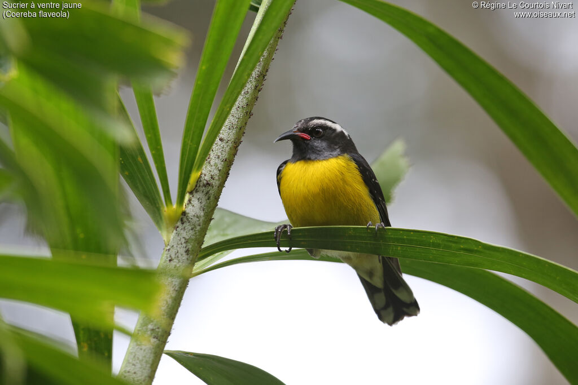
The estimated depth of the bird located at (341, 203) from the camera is 31.9 cm.
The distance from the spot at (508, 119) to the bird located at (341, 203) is 11.3 cm.
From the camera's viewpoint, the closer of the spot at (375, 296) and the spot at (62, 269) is the spot at (62, 269).
